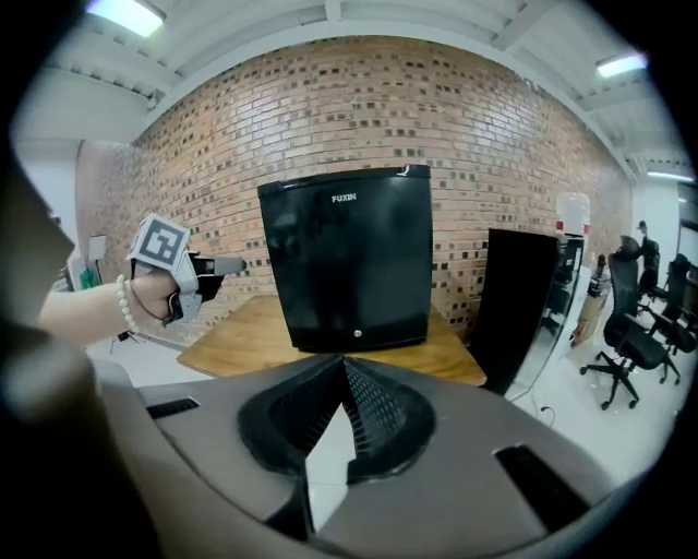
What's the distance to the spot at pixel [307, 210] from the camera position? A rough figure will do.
36 cm
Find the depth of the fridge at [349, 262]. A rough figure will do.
39 cm
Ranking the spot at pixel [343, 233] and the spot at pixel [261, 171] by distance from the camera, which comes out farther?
the spot at pixel [261, 171]
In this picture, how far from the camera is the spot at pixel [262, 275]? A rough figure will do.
103 cm
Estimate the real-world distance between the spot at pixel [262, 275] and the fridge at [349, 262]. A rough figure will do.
86 cm
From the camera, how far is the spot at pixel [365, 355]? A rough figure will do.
45 cm
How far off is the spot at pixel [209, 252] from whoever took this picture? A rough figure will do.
101 cm
